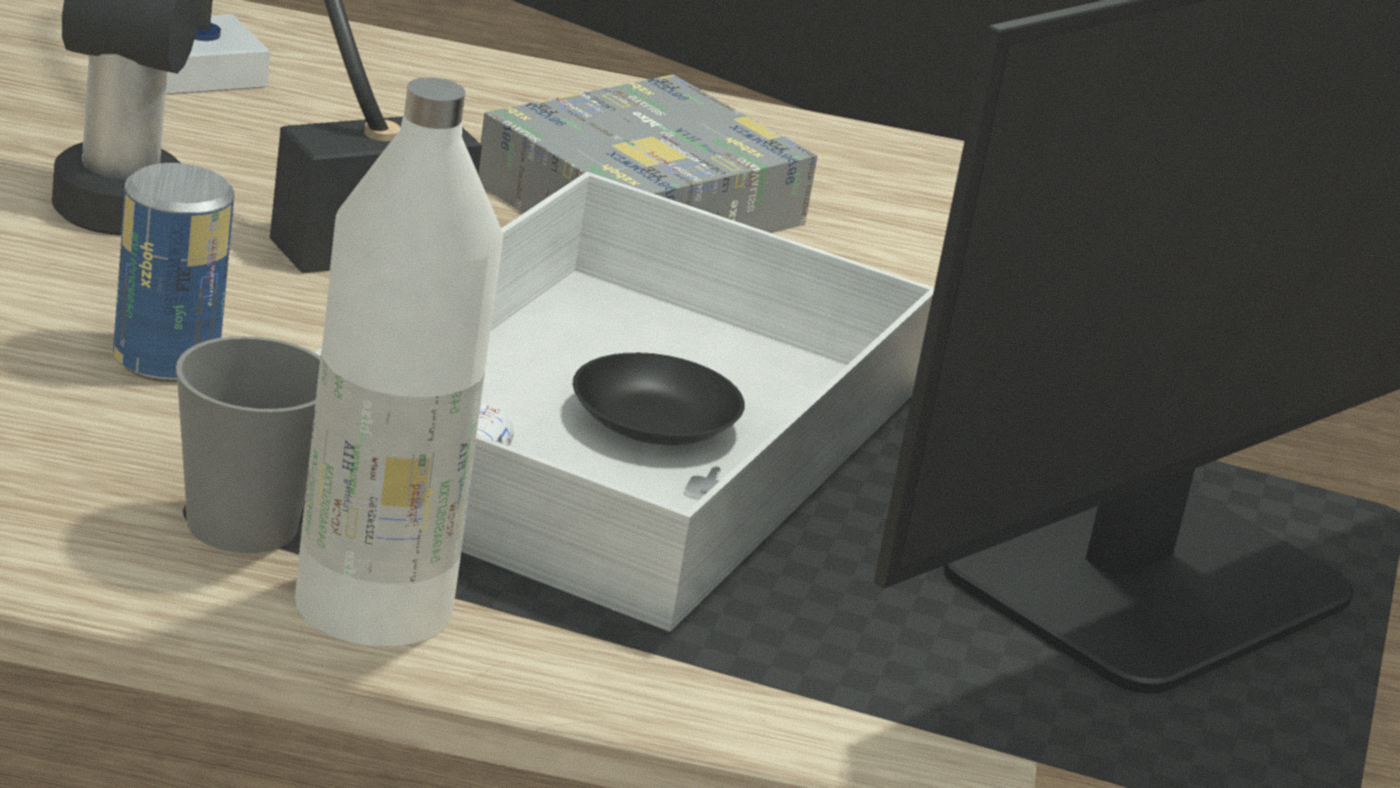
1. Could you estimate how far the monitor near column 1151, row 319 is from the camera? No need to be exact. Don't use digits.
one hundred seventy-eight centimetres
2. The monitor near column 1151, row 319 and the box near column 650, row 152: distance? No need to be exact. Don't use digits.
fifty-seven centimetres
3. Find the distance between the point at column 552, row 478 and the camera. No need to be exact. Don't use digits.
one hundred seventy-eight centimetres
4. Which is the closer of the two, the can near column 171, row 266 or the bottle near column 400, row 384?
the bottle
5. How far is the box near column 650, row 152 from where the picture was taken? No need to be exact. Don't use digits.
two hundred twenty-five centimetres
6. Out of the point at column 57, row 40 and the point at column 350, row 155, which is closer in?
the point at column 350, row 155
